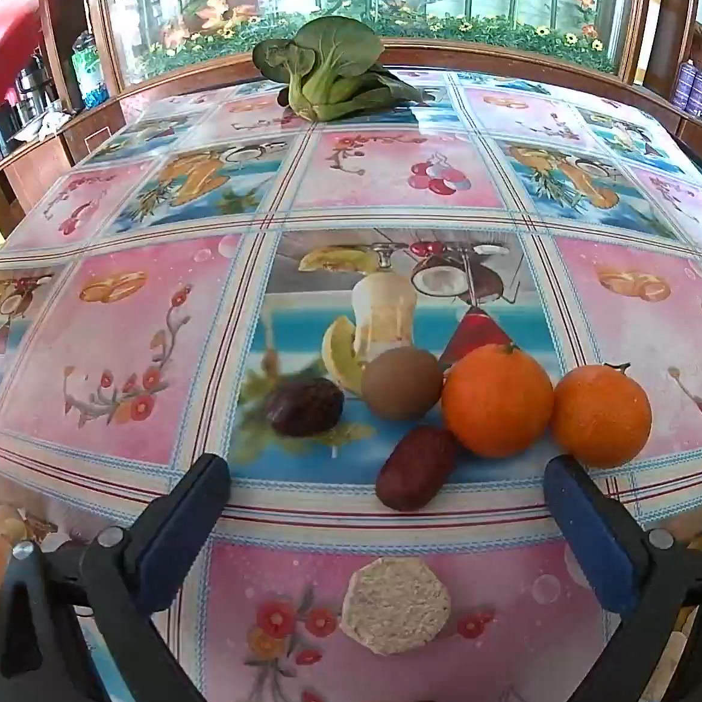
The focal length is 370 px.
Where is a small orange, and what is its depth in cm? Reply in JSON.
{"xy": [498, 394], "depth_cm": 9.8}
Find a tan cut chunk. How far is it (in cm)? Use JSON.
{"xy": [394, 606], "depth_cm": 7.6}
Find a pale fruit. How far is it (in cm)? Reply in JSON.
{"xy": [341, 364], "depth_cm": 13.5}
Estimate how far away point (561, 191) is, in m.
0.22
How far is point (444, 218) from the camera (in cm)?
18.9
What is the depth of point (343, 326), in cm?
14.5
